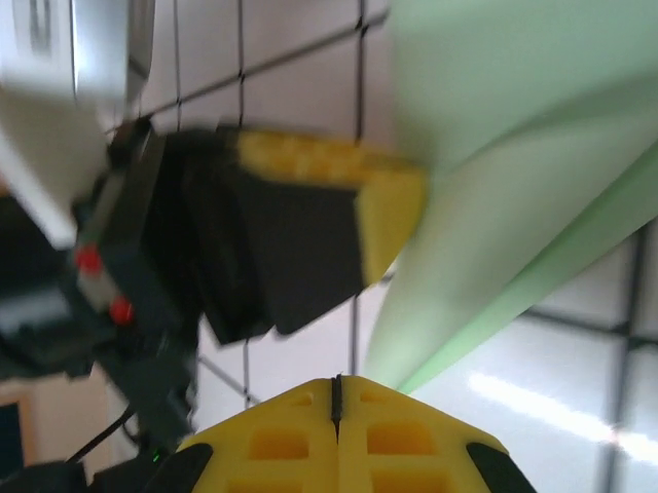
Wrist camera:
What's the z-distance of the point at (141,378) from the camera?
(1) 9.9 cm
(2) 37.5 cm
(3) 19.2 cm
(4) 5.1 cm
(1) 9.9 cm

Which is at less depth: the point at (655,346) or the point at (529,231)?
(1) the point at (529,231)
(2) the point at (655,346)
(2) the point at (655,346)

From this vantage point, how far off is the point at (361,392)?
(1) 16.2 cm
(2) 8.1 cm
(2) 8.1 cm

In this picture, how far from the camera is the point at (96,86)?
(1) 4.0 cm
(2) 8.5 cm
(2) 8.5 cm

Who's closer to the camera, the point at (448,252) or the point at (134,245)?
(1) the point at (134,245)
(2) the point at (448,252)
(1) the point at (134,245)

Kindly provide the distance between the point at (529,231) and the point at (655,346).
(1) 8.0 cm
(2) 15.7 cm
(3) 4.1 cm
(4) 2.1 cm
(3) 4.1 cm

